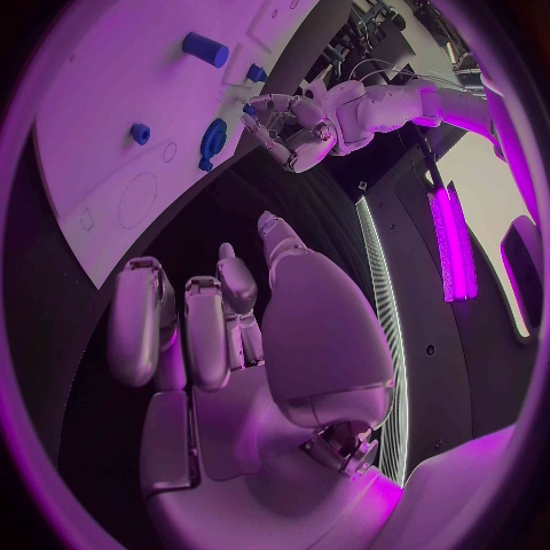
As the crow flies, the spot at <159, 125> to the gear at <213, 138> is 117 mm.
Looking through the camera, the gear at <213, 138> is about 207 mm away.
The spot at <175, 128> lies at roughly 132 mm from the camera.
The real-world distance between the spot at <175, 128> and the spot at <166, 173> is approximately 55 mm.
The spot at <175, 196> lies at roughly 226 mm from the camera.
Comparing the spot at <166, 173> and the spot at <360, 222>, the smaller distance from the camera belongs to the spot at <166, 173>.
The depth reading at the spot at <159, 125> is 107 mm.
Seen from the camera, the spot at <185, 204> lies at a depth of 317 mm.
